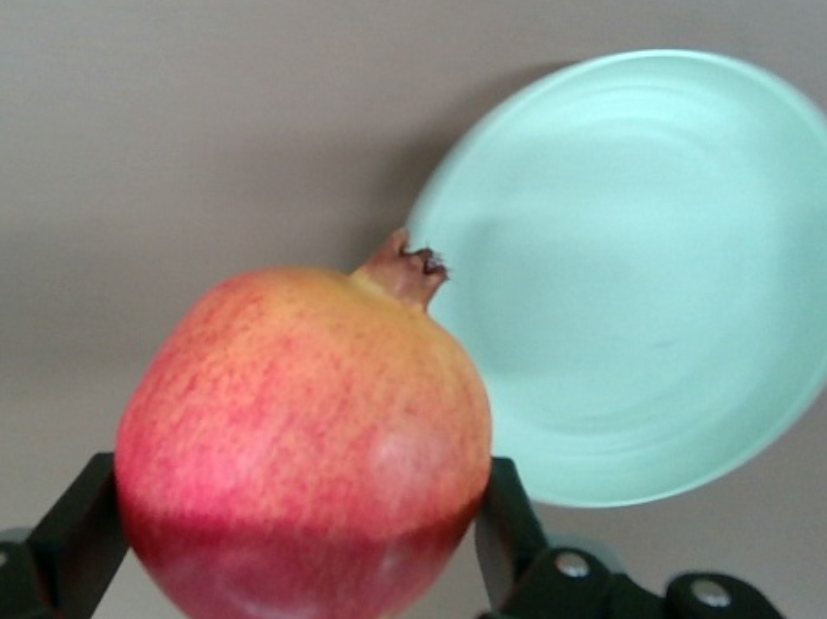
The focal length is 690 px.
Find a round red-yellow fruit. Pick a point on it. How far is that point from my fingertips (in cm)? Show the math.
Where the fingertips would meet: pixel (308, 480), depth ≈ 16.4 cm
Round red-yellow fruit: pixel (304, 448), depth ≈ 11.9 cm
Ahead = object depth − fingertip depth = 11.9 − 16.4 = -4.5 cm
Right of the fingertips ≈ 0.2 cm
Down from the fingertips ≈ -2.2 cm
Total distance = √(ahead² + right² + down²) = √((-4.5)² + 0.2² + (-2.2)²) = 5.0 cm
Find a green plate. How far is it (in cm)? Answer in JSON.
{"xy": [649, 224], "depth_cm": 33.3}
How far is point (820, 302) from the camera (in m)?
0.332
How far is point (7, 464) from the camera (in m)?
0.339
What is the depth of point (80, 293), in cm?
32.0
